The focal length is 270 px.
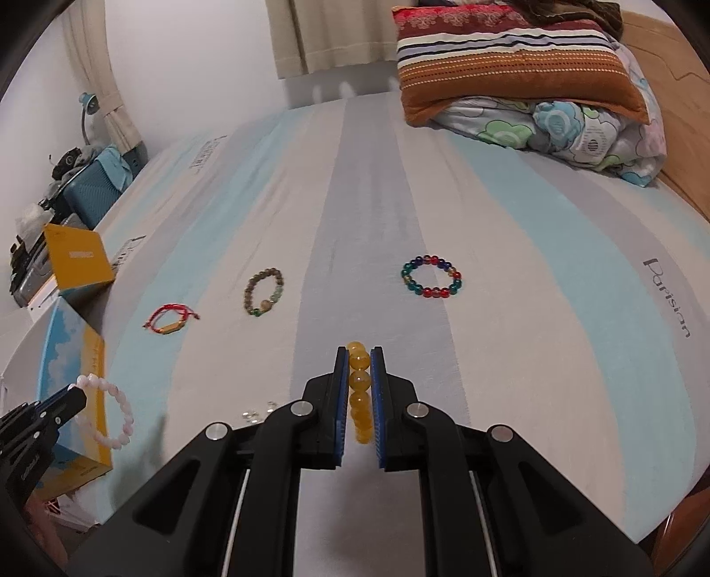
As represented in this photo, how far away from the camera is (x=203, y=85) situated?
2.562ft

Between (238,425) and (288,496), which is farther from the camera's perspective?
(238,425)

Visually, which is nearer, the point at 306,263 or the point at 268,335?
the point at 268,335

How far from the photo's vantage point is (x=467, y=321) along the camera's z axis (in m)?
0.253

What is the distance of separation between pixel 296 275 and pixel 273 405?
0.526 ft

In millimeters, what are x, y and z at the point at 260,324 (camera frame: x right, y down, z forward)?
(-112, 38, 282)

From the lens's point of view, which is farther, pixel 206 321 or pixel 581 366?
pixel 206 321

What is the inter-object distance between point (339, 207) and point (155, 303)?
1.091ft

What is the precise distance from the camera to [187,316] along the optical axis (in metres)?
0.299

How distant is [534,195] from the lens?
1.281ft

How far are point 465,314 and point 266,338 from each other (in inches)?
8.05

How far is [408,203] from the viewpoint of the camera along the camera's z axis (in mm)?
409

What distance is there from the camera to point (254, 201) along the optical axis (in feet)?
1.613

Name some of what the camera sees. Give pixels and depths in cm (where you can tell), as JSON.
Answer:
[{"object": "yellow bracelet", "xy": [359, 391]}, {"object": "striped bed", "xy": [511, 223], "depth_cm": 34.6}]

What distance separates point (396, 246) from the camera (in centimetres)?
34.0

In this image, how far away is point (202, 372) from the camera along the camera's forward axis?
0.247 meters

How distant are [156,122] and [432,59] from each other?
124.3 centimetres

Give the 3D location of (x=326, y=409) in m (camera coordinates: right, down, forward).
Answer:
(-0.011, 0.037, 0.078)
